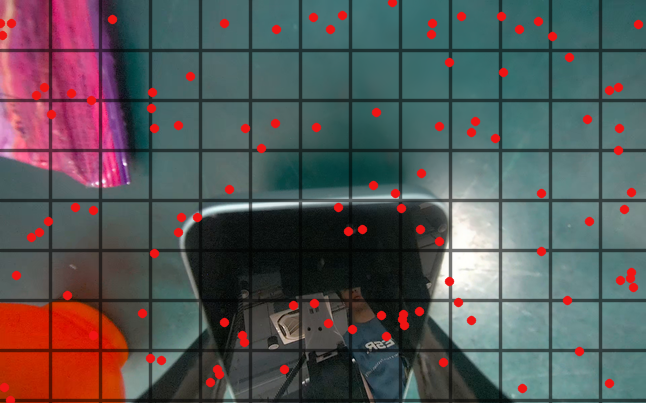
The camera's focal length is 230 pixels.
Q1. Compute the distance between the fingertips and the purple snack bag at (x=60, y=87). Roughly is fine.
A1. About 11 centimeters.

